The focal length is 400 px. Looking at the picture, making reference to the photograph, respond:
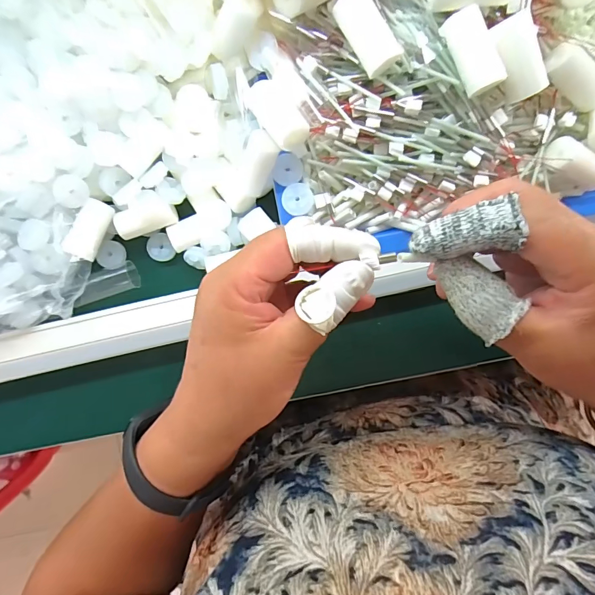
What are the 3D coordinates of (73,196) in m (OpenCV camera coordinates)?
(-0.150, -0.067, 0.267)

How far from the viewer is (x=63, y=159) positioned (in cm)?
25.8

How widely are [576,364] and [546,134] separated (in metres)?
0.151

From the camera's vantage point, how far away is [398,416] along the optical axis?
31.1 centimetres

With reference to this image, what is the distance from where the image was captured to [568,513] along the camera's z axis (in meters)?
0.196

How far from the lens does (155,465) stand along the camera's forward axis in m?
0.221

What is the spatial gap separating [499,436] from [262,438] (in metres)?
0.190

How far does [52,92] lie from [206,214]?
0.386 ft

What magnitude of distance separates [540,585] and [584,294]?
0.129 m

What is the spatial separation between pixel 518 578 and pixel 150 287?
28.8cm

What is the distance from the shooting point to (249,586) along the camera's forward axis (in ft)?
0.630

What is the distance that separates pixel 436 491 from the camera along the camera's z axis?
214 millimetres

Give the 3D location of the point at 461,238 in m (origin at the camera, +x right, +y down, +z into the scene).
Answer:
(0.074, -0.027, 0.180)

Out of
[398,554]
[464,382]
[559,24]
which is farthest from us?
[464,382]

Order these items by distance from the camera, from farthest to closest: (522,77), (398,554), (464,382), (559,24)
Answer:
(464,382)
(559,24)
(522,77)
(398,554)

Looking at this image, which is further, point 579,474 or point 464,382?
point 464,382

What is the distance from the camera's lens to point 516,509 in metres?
0.201

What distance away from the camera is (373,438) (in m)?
0.261

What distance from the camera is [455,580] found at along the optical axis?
0.181m

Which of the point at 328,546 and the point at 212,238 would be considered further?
the point at 212,238

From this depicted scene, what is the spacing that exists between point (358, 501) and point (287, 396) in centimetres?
7.2

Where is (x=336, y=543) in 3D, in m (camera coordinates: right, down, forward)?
(0.019, 0.122, 0.197)

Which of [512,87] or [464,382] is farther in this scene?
[464,382]
